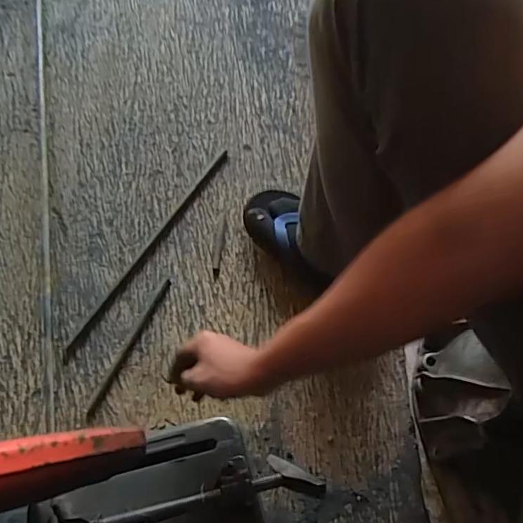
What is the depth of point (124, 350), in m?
0.699
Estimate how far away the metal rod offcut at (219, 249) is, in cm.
74.5
